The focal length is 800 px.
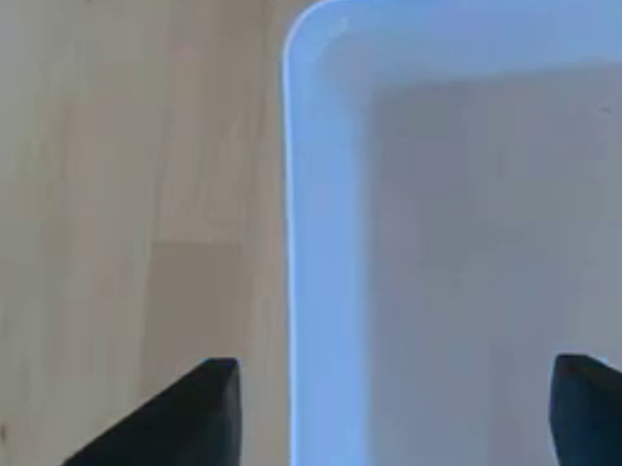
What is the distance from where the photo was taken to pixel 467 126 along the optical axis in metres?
0.307

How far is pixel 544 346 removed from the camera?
0.283 meters

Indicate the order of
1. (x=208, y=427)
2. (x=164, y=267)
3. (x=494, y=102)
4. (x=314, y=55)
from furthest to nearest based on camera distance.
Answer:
(x=164, y=267), (x=494, y=102), (x=314, y=55), (x=208, y=427)

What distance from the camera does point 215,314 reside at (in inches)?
12.84

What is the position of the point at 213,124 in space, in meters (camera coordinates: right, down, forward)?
(-0.041, -0.045, 0.343)

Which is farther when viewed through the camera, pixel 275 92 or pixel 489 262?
pixel 275 92

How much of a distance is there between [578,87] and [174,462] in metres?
0.258

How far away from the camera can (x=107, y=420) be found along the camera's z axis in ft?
1.092

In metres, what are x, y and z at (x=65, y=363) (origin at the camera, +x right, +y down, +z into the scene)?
(-0.105, 0.056, 0.344)

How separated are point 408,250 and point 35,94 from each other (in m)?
0.191

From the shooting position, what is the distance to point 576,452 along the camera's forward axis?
0.100 meters

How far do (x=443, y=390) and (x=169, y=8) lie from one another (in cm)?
20.4

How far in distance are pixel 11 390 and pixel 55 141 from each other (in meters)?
0.112

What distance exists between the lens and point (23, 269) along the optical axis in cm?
36.0

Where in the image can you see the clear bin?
(514, 269)

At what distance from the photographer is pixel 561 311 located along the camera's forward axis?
284mm

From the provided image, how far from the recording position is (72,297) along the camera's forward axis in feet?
1.146

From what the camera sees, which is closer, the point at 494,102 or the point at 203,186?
the point at 494,102
